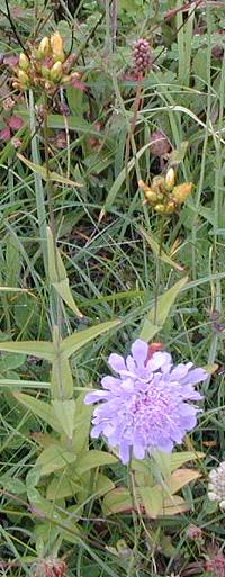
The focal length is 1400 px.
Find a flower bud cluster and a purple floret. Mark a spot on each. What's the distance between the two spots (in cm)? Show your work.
Flower bud cluster: pixel (44, 66), depth ≈ 44.5 cm
Purple floret: pixel (145, 403), depth ≈ 42.1 cm
Offset across the image ≈ 11.0 cm
Depth offset = 44.5 − 42.1 = 2.4 cm
Straight-line distance = √(offset across the image² + depth offset²) = √(11.0² + 2.4²) = 11.3 cm
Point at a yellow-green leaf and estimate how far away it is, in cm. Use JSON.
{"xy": [47, 173], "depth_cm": 45.2}
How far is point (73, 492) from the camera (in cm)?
51.8
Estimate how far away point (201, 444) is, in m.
0.549
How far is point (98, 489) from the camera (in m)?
0.522
